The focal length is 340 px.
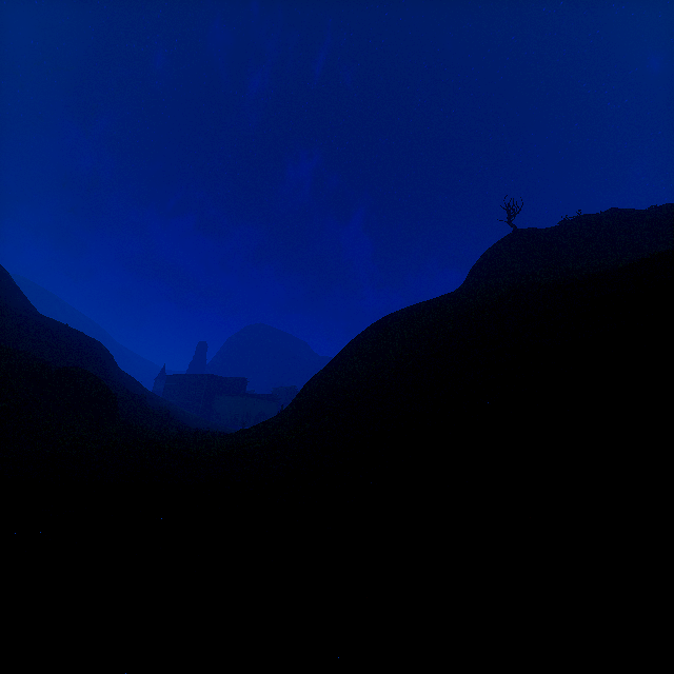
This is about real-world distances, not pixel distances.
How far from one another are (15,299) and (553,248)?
60.0m

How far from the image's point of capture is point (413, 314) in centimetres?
2306

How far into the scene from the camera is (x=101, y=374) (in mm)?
36625

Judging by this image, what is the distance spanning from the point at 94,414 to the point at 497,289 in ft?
78.7

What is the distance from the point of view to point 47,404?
1590cm

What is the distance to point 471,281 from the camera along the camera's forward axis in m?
28.8

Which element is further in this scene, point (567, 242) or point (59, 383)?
point (567, 242)

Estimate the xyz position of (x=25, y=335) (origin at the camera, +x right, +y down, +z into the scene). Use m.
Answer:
(-29.78, -0.15, 32.25)

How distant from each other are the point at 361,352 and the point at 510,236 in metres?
19.4

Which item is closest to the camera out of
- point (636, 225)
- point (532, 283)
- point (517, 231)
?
point (532, 283)

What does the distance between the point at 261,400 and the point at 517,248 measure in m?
59.5

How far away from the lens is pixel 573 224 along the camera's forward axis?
93.8 ft

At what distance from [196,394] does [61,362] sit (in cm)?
4587

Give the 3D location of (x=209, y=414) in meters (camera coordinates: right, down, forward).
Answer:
(-28.90, 17.48, 76.12)

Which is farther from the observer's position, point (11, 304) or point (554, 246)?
point (11, 304)

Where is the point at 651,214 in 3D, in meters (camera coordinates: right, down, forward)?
(24.62, -9.61, 26.39)

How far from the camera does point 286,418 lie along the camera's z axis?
20125mm

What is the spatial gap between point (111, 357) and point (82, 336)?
6.27m

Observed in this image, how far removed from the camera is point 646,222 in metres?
25.8

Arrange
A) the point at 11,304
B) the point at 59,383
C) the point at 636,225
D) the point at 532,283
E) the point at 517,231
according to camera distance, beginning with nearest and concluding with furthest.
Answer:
the point at 532,283 < the point at 59,383 < the point at 636,225 < the point at 517,231 < the point at 11,304

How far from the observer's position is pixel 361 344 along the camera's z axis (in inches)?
922

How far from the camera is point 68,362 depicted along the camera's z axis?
1308 inches

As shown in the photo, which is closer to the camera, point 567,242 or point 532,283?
point 532,283
